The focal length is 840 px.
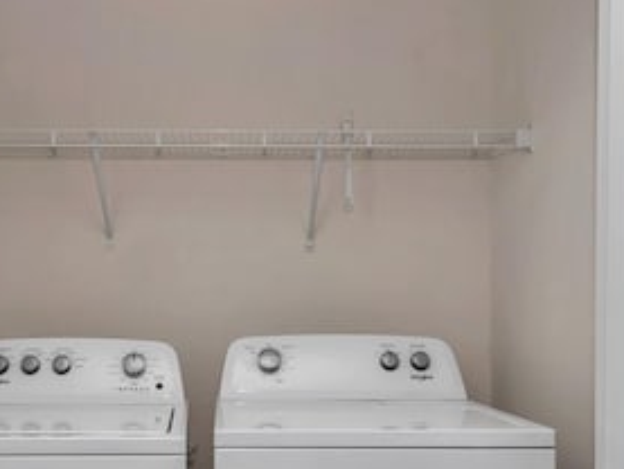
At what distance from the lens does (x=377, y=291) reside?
2683 mm

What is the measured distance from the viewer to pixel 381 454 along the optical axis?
1.81m

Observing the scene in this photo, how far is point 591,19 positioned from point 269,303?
1.22 m

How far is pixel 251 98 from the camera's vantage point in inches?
105

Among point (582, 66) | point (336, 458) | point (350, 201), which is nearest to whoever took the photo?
point (336, 458)

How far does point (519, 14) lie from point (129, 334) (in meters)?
1.51

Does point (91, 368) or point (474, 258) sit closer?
point (91, 368)

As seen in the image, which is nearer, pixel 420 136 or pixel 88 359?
pixel 88 359

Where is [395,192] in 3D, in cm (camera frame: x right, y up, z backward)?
(26, 13, -270)

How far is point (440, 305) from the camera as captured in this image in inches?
107

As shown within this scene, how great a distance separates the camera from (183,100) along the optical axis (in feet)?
8.66

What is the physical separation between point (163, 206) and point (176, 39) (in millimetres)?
531

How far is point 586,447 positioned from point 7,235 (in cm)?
176

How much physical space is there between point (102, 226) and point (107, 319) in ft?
0.96

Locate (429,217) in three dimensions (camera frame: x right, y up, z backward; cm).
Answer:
(36, 5, -271)

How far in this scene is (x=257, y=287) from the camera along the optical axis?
265 cm

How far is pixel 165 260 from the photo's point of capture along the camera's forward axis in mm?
2617

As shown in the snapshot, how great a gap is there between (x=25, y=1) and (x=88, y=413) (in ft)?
4.42

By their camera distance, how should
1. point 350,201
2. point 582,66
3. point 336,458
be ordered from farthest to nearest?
point 350,201 → point 582,66 → point 336,458

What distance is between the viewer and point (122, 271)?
260 centimetres

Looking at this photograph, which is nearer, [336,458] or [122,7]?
[336,458]

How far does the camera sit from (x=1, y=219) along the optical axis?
8.40 feet

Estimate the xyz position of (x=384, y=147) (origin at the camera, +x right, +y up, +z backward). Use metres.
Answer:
(0.20, 0.25, -2.49)
